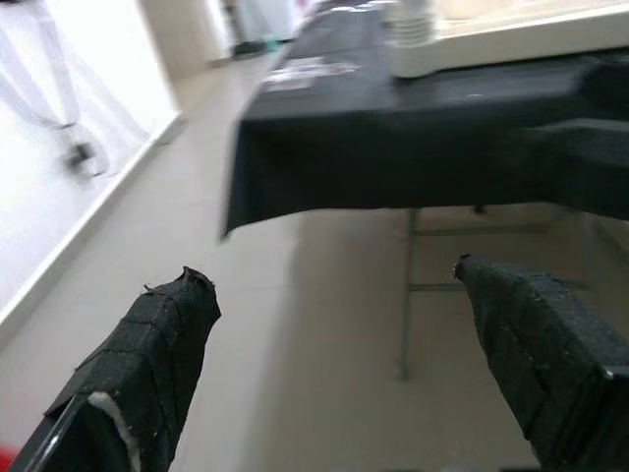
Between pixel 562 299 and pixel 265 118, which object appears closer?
pixel 562 299

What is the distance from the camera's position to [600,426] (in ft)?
0.202

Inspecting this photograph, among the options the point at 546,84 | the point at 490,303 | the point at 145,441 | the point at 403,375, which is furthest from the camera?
the point at 403,375

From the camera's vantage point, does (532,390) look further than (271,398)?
No

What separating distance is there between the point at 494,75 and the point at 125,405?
0.433 meters

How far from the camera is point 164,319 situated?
3.03 inches

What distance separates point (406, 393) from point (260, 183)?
629 mm

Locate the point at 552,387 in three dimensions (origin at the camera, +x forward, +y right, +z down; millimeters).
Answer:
(69, 41, 26)

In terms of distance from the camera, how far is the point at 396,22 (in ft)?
1.316

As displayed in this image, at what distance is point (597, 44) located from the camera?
39.4 centimetres

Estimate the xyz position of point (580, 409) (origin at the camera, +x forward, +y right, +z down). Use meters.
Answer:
(0.063, 0.042, 0.027)

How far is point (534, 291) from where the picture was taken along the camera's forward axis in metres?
0.077

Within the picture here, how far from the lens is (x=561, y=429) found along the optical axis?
0.220 ft

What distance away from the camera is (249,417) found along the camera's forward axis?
86.0 centimetres

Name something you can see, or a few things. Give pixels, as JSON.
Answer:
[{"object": "black cloth", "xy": [414, 147]}]

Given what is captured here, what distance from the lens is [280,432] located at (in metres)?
0.828

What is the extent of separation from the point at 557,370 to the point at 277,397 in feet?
2.921
